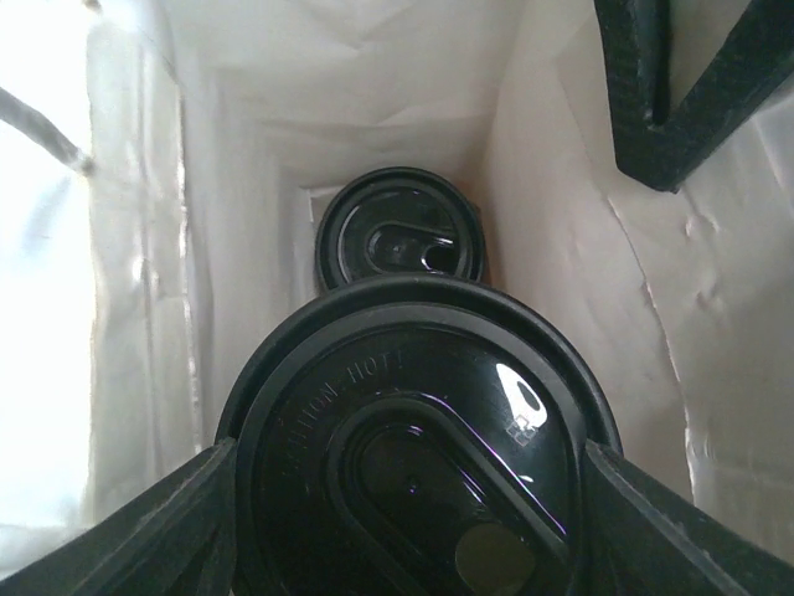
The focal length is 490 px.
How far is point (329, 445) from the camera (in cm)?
9.6
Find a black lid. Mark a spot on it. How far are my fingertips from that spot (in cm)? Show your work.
Where the fingertips would meet: at (406, 468), depth: about 9.6 cm
Black lid: at (398, 220), depth: about 32.5 cm
Forward = object depth - fingertip depth = 32.5 - 9.6 = 22.9 cm
Right of the fingertips: about 0.2 cm
Down from the fingertips: about -8.6 cm
Total distance = sqrt(forward^2 + right^2 + down^2) = sqrt(22.9^2 + 0.2^2 + (-8.6)^2) = 24.5 cm
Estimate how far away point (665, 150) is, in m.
0.106
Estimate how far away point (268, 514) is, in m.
0.093
